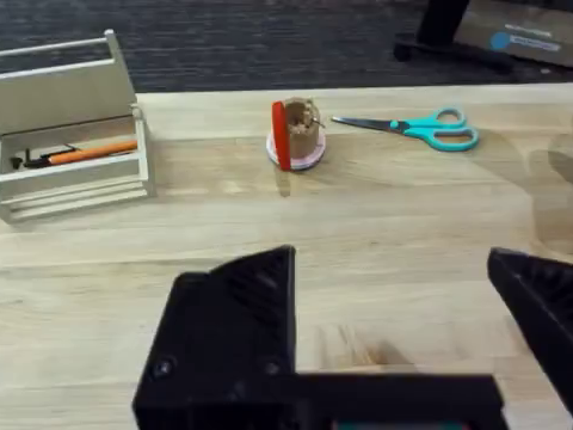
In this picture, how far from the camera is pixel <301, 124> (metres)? 0.542 metres.
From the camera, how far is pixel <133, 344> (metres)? 0.482 metres.
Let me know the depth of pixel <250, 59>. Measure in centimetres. 194.0 centimetres.
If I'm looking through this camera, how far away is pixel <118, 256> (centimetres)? 53.1 centimetres.
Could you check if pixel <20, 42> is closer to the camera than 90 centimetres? No.
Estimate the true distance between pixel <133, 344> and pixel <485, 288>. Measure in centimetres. 41.3 centimetres.
